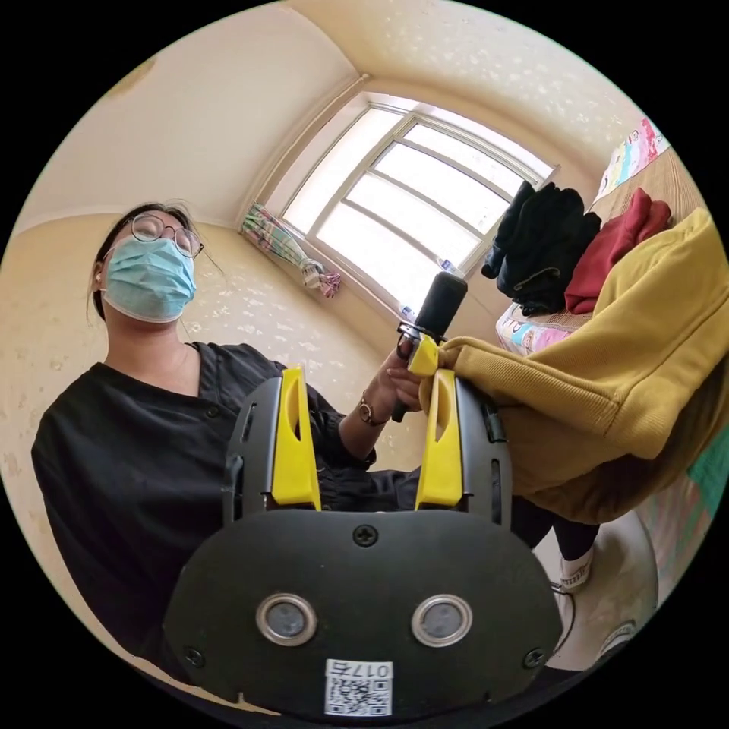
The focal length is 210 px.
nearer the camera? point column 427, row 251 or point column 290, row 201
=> Point column 427, row 251.
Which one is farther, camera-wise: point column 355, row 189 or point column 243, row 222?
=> Point column 243, row 222.
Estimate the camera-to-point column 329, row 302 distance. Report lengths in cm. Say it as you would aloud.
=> One hundred eighty-eight centimetres.
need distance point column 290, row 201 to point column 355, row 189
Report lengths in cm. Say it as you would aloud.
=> Eighty-nine centimetres.
